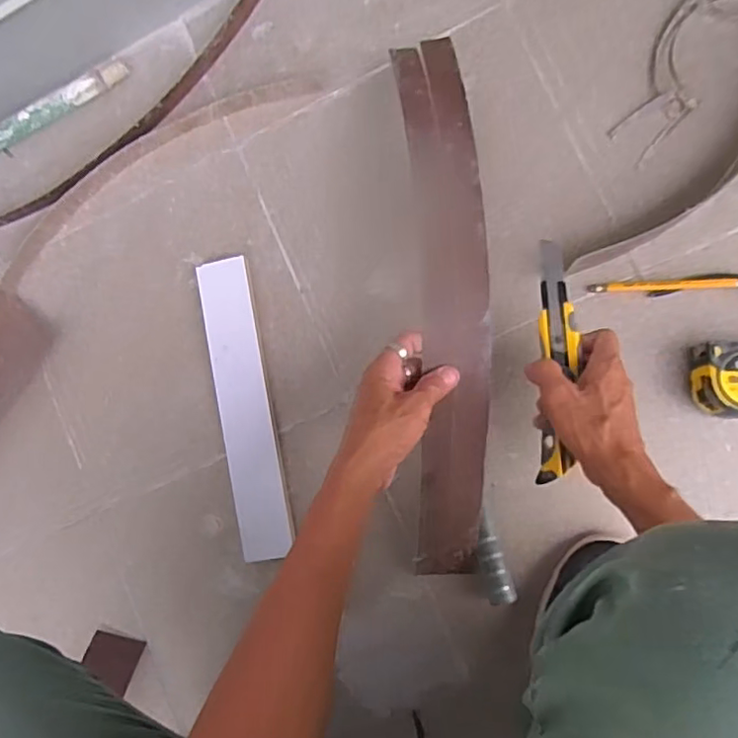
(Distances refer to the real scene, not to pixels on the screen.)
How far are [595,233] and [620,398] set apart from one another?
0.21 meters

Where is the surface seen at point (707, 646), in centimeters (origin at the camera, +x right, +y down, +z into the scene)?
(9.3, 7.8, 17.1)

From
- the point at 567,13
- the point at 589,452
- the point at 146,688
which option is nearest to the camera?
the point at 589,452

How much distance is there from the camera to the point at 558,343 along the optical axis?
52.6cm

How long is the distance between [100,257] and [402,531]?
1.457ft

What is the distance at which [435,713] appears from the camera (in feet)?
1.82

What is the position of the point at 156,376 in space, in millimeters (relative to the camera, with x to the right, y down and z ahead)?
(-232, 9, 626)

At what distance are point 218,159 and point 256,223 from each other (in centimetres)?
8.3

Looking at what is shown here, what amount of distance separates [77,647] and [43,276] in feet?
1.36

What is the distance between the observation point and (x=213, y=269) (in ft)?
2.01

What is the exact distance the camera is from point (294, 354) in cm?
61.9

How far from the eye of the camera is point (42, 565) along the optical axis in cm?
60.1

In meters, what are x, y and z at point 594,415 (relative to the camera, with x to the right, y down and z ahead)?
(0.165, 0.036, 0.462)

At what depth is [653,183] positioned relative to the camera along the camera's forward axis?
615mm

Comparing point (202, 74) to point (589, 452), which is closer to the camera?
point (589, 452)

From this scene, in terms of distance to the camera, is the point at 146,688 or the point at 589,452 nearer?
the point at 589,452

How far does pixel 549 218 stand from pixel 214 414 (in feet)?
1.28

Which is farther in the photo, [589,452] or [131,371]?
[131,371]

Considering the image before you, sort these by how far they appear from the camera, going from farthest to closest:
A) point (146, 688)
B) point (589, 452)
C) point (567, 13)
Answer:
point (567, 13)
point (146, 688)
point (589, 452)

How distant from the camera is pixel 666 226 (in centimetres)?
60.6

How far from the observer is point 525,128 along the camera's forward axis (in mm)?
638

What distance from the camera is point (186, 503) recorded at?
1.993ft

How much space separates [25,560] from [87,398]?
19.0 cm
